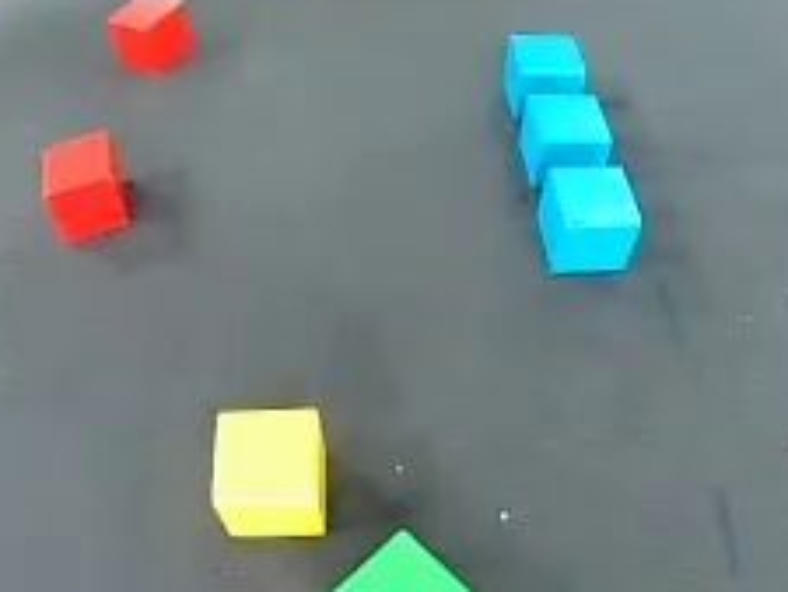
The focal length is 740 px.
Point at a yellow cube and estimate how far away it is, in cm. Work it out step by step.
Pixel: (264, 450)
Opposite edges: (215, 472), (323, 472)
Span in the image = 323 − 215 = 108 px
Physical span ≈ 3.1 cm
Distance from the camera = focal length × physical span ÷ span in the image = 740 × 3.1 ÷ 108 = 21.2 cm
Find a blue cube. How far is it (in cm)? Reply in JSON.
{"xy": [593, 215], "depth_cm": 25.1}
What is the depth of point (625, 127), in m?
0.316
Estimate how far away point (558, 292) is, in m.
0.271
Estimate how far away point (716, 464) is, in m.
0.235
